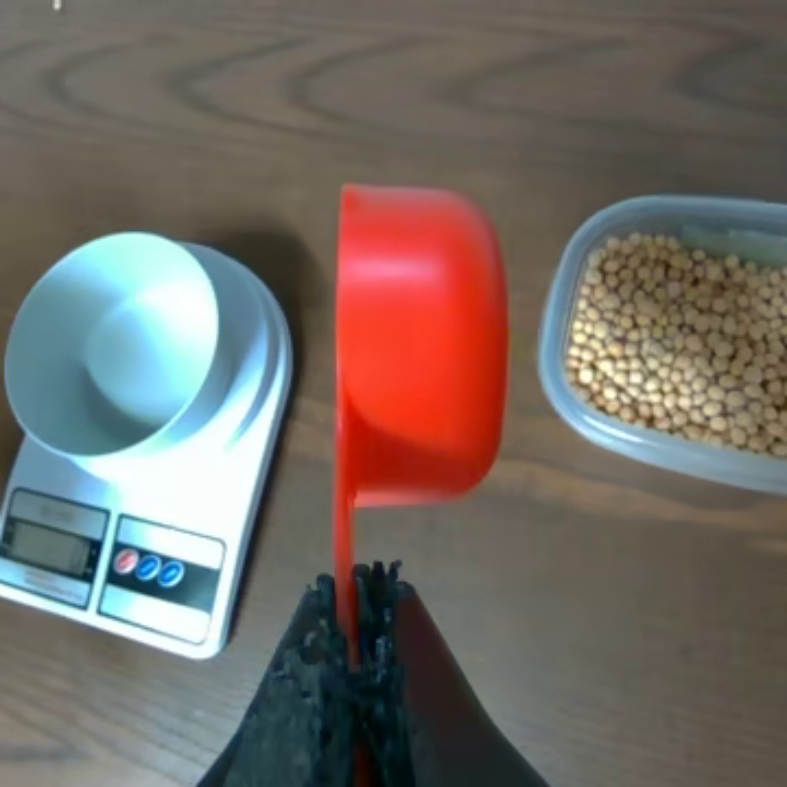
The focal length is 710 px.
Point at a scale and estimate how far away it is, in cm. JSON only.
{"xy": [123, 525], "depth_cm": 39.0}
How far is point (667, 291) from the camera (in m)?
0.318
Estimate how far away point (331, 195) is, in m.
0.442
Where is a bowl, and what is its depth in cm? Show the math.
Position in the image: (774, 232)
Edge pixels: (746, 488), (781, 206)
Apparent size = √((781 − 746)² + (488 − 206)²) = 284 px
Actual size ≈ 12.1 cm
Depth = focal length × actual size ÷ apparent size = 710 × 12.1 ÷ 284 = 30.2 cm
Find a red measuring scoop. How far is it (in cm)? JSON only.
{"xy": [412, 353], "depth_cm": 9.4}
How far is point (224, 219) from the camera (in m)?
0.458
